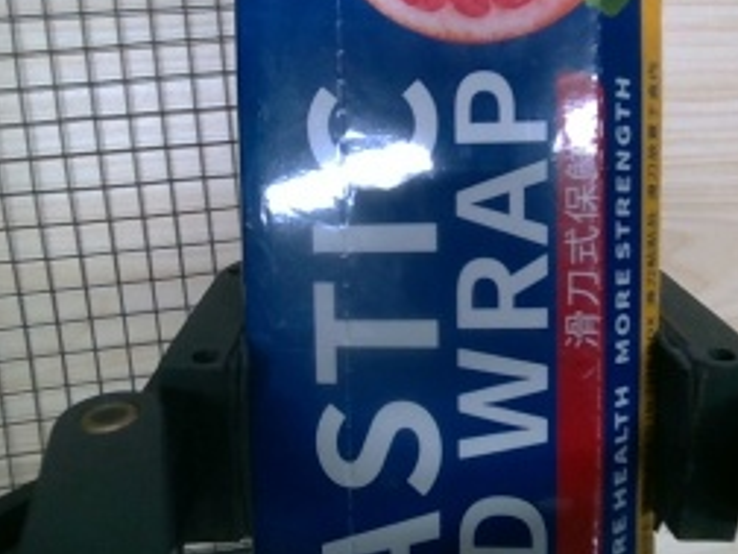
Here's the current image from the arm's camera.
**depth of the spot at (657, 359)
I need it in cm. Leave out the unit.**
7.8

**Estimate the distance from the camera to the spot at (358, 200). I need it in cm. Leave out the unit.**
7.3

**At what distance from the camera does the spot at (16, 388) appear? I need it in cm. Leave out the unit.**
25.5

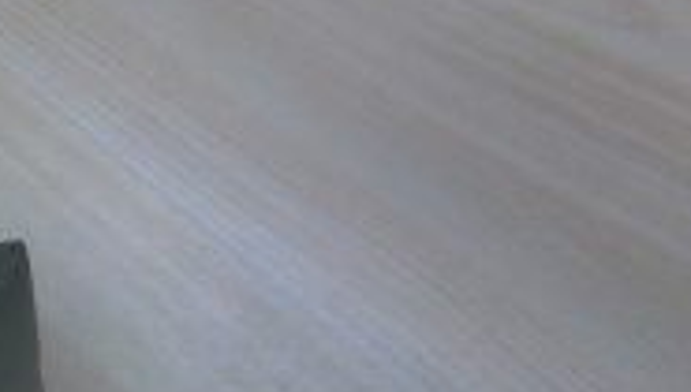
**depth of the spot at (356, 76)
I need it in cm. Leave out the unit.**
17.6

**Estimate the distance from the camera to the spot at (338, 192). I need it in cm. Leave out the unit.**
16.1

**At what distance from the camera does the spot at (438, 300) appear? I need it in cm. Leave out the unit.**
14.9

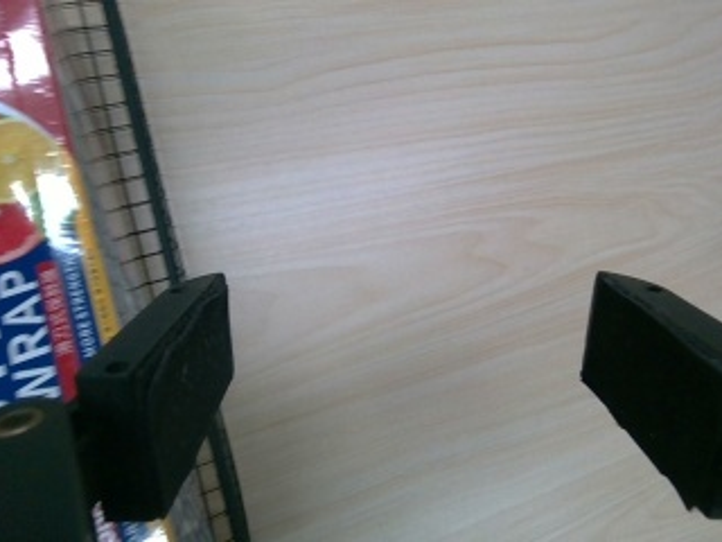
**depth of the spot at (574, 75)
I need it in cm. Leave out the unit.**
31.1

**Estimate the distance from the camera to the spot at (240, 105). I need it in cm. Leave out the unit.**
25.5

**At what distance from the camera does the spot at (75, 32) appear? I need it in cm. Leave out the unit.**
23.8

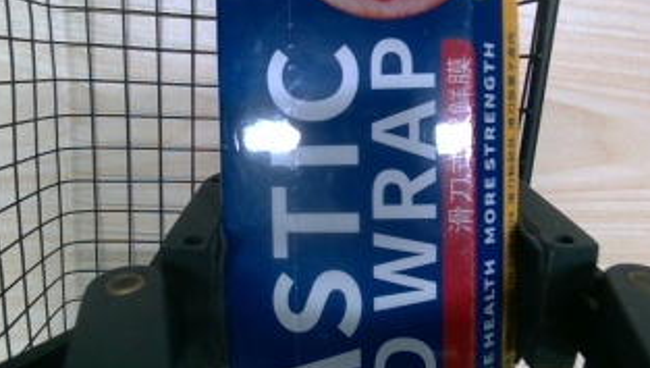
**depth of the spot at (495, 84)
I need it in cm. Leave out the unit.**
7.1

**Estimate the distance from the camera to the spot at (499, 42). I need it in cm. Leave out the unit.**
7.1

**At what distance from the camera does the spot at (422, 342) appear? I need it in cm. Leave out the unit.**
7.3

